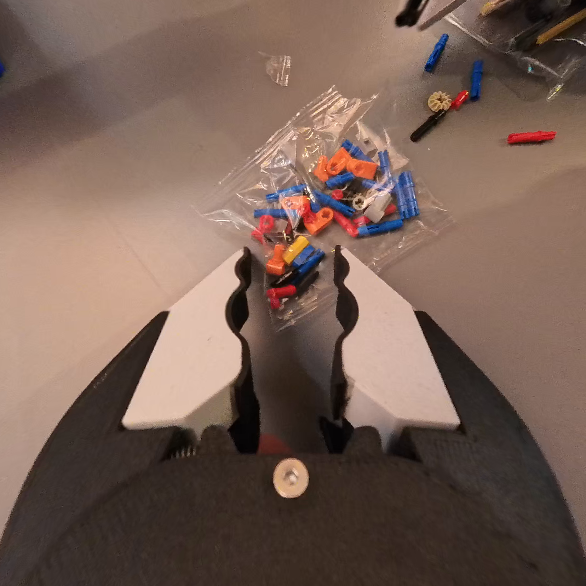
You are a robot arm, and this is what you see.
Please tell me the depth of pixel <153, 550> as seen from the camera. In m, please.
The camera is 0.043 m from pixel <153, 550>.
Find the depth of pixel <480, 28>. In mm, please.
About 169 mm from the camera.
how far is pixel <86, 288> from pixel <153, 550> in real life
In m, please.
Close to 0.147 m.
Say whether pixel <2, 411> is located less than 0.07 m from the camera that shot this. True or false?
False
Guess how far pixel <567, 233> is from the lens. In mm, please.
Roughly 153 mm from the viewpoint.
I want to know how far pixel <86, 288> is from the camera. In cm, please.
Pixel <86, 288> sits about 15.2 cm away.
